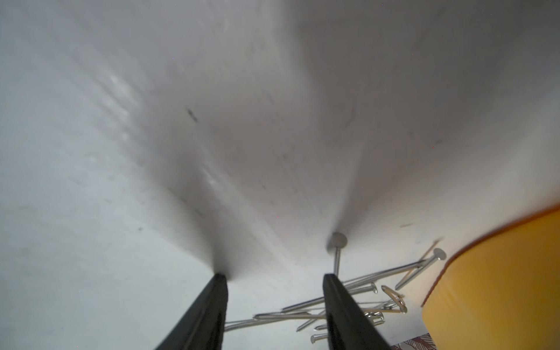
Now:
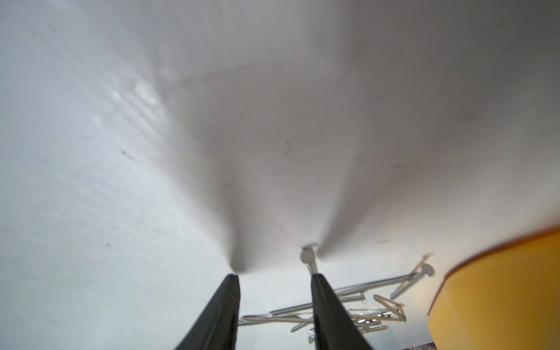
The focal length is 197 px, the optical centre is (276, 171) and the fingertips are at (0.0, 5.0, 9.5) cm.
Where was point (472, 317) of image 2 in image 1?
[477, 300]
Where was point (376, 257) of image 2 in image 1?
[396, 243]
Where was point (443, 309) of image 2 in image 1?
[445, 296]
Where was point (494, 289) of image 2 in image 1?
[499, 270]
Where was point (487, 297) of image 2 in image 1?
[492, 279]
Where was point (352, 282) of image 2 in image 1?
[365, 272]
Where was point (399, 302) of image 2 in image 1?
[401, 293]
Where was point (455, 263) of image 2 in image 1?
[460, 247]
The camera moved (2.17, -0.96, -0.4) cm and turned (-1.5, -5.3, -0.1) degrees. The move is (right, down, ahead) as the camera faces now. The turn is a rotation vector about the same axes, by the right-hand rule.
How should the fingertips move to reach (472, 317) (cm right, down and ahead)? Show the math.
Match in image 1: (477, 300)
Lens distortion: small
With the camera's turn undone = (477, 300) rotated by (1.5, 5.3, 0.1) degrees = (514, 306)
Shift in x = 514 - 472 = 42 px
Pixels from centre = 514 - 276 = 238 px
Depth = (focal length · move right - pixels from centre · move ahead) / shift = (197 · 2.17 - 238 · (-0.4)) / 42 = (427.49 - (-95.2)) / 42 = 522.69 / 42 = 12.4 cm
Right of the camera ≈ 12.4 cm
Down from the camera ≈ 8.7 cm
From the fingertips = (right, down, depth) - fingertips = (12.4, 8.7, 12.4) - (0.0, 5.0, 9.5) = (12.4, 3.7, 2.9) cm
Would the fingertips close on that exact spot? no
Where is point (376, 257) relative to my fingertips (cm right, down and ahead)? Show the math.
Match in image 1: (396, 243)
Lens distortion: small
With the camera's turn undone = (396, 243) rotated by (1.5, 5.3, 0.1) degrees = (421, 242)
Shift in x = 421 - 376 = 45 px
Pixels from centre = 421 - 276 = 145 px
Depth = (focal length · move right - pixels from centre · move ahead) / shift = (197 · 2.17 - 145 · (-0.4)) / 45 = (427.49 - (-58)) / 45 = 485.49 / 45 = 10.8 cm
Right of the camera ≈ 5.5 cm
Down from the camera ≈ 4.4 cm
From the fingertips = (right, down, depth) - fingertips = (5.5, 4.4, 10.8) - (0.0, 5.0, 9.5) = (5.5, -0.6, 1.3) cm
Would the fingertips close on that exact spot? no
